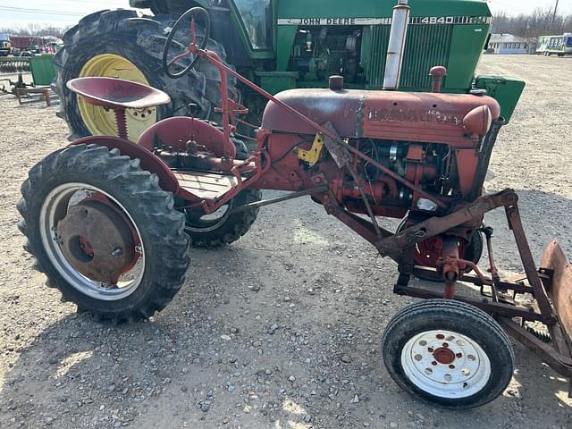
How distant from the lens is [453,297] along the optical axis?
2416 millimetres

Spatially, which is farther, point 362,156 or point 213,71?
point 213,71

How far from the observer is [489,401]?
7.09 feet

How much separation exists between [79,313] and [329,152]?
1.90 metres

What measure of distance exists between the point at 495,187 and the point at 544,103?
28.3 ft

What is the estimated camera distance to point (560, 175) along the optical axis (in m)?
5.91

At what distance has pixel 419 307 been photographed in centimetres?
221

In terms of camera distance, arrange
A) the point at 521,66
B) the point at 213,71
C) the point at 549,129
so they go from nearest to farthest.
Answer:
1. the point at 213,71
2. the point at 549,129
3. the point at 521,66

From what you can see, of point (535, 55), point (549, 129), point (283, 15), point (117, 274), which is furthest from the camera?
point (535, 55)

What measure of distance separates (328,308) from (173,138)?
1.84 meters

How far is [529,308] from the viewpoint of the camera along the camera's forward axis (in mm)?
2463

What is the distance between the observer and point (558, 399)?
231 cm

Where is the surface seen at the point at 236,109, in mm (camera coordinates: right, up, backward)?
(-363, 768, -3244)

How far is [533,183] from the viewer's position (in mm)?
5570

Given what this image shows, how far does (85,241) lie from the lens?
2.82 meters

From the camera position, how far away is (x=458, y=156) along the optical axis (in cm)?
247

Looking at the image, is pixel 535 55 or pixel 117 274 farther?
pixel 535 55

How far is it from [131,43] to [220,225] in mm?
2428

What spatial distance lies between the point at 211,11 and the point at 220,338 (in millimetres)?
4399

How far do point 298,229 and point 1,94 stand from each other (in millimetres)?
12312

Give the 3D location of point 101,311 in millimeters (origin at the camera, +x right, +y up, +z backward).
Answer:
(-1145, -602, -2754)

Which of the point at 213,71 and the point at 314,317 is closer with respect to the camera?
the point at 314,317

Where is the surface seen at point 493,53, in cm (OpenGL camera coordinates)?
(2615, 2030, -5584)
